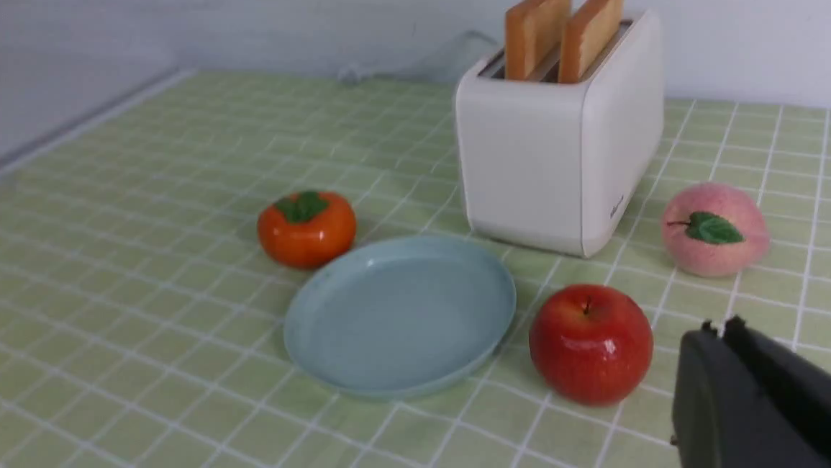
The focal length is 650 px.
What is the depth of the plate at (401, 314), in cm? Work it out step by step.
Actual size ~ 18.7 cm
Opposite edges: (284, 337), (515, 299)
Size in the image = sqrt((515 - 284)**2 + (337 - 299)**2) = 234 px
Depth = focal length * actual size / size in the image = 650 * 18.7 / 234 = 51.9 cm
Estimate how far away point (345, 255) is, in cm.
59.5
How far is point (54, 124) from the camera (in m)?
1.05
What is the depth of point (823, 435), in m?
0.08
